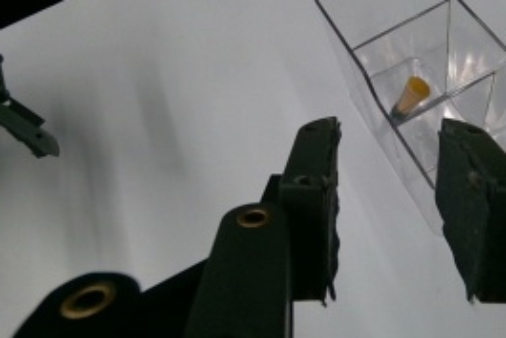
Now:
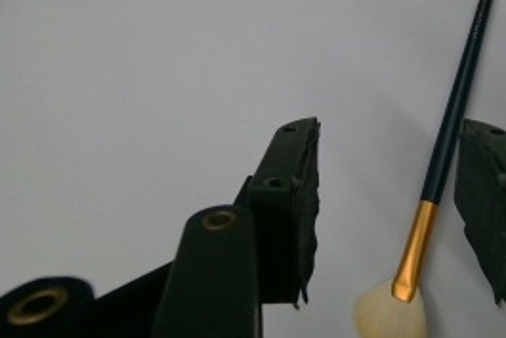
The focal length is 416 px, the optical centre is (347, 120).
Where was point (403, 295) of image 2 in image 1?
out of view
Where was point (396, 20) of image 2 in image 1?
out of view
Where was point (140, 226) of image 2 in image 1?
out of view
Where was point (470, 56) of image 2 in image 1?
out of view
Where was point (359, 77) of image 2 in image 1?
out of view
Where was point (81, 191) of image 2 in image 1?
out of view
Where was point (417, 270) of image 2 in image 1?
out of view
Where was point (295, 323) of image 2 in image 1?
out of view
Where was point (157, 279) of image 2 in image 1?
on the gripper
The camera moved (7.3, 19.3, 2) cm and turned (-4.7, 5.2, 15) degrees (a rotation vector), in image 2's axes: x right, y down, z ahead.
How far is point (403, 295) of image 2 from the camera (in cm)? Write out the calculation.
Same point in image 1: out of view, so can't triangulate
Depth: about 14.6 cm
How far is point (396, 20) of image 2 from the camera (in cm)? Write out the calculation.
Same point in image 1: out of view, so can't triangulate
Depth: about 18.9 cm
